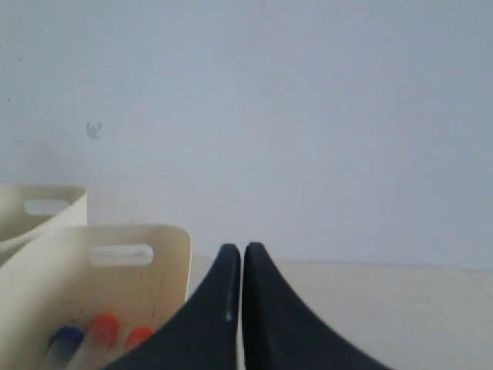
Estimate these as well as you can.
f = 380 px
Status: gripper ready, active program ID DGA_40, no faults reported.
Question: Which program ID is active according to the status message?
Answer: The active program ID is DGA_40.

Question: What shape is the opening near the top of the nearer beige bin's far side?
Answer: It is a wide rectangle with rounded corners.

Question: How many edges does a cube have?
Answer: A cube has twelve edges.

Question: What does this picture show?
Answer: It shows a beige bin holding a few red and blue items on a pale surface, with part of another bin behind it and dark gripper fingers in front.

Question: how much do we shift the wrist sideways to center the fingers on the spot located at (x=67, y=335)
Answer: left: 20.9 cm

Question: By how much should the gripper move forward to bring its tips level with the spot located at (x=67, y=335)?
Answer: 26.1 cm

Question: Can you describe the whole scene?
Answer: Two beige bins sit at the left on a light surface, and the nearer one has some blurry red and dark blue items inside. A plain pale wall fills the background, and dark gripper fingers point up from the bottom of the view. The right side of the surface looks empty.

